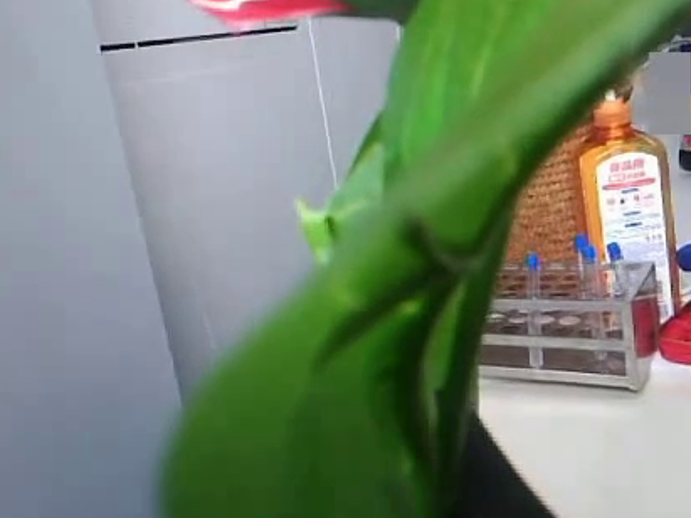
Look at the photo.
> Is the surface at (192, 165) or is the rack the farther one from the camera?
The surface at (192, 165).
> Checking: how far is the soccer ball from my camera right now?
Soccer ball not visible.
